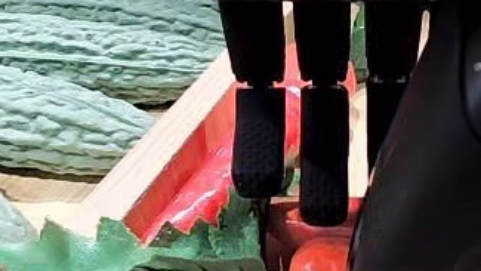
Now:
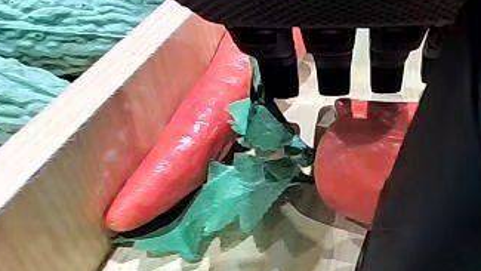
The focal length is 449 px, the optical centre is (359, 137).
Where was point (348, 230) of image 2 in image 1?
hidden
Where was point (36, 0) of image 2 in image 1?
[115, 38]
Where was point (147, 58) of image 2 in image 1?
[222, 94]
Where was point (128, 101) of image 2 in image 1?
[207, 133]
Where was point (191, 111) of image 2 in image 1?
hidden
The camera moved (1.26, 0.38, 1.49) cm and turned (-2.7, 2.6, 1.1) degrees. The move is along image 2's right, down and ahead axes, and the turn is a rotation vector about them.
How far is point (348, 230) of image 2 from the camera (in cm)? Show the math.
Match in image 1: hidden, so can't triangulate
Depth by eye ≈ 16.0 cm
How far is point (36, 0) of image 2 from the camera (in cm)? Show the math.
Match in image 1: (115, 38)
Lens distortion: small
Corrected for the turn = (115, 38) rotated by (2.7, -2.6, -1.1) degrees = (83, 18)
Shift in x = 83 - 36 = 47 px
Pixels from centre = 83 - 359 = -276 px
Depth = (focal length × move right - pixels from centre × move ahead) / shift = (449 × 1.26 - (-276) × 1.49) / 47 = (565.74 - (-411.24)) / 47 = 976.98 / 47 = 20.8 cm
